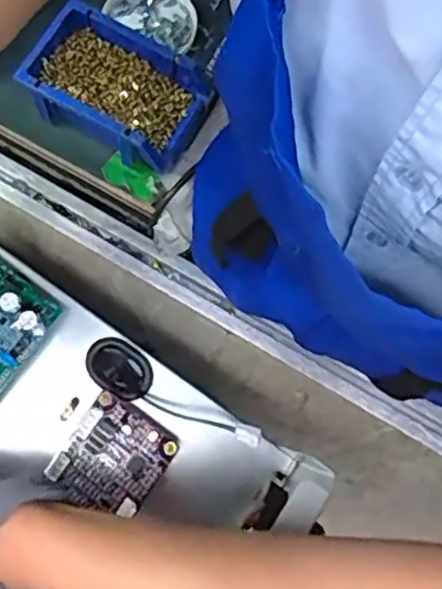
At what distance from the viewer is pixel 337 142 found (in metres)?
0.31

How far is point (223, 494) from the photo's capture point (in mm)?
469

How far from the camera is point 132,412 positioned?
0.42 metres

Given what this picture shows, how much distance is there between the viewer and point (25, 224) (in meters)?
0.63

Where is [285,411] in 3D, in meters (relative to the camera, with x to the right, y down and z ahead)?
(0.056, 0.104, 0.620)

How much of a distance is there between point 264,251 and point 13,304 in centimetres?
18.5

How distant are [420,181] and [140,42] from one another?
15.76 inches

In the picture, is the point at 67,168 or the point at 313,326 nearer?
the point at 313,326

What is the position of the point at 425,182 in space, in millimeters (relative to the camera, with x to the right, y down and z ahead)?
(81, -46, 272)

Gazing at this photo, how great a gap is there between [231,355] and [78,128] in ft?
0.88

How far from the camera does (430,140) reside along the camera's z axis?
0.828 ft

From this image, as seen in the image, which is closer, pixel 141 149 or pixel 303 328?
pixel 303 328

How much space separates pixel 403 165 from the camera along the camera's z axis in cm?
27.7

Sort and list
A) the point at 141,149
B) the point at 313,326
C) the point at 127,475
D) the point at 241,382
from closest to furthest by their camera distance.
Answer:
the point at 127,475 → the point at 313,326 → the point at 141,149 → the point at 241,382

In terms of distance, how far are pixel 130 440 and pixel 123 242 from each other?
0.906 feet

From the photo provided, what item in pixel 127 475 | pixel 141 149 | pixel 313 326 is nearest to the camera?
pixel 127 475

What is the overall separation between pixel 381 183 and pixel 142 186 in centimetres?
35.7

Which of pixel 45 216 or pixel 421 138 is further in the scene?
pixel 45 216

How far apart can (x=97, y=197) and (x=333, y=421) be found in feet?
1.02

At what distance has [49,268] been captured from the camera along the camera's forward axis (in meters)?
0.62

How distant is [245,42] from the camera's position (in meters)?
0.31

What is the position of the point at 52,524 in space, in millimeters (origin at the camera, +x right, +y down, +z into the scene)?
(-75, 101, 293)

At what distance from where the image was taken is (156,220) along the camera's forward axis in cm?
61.7
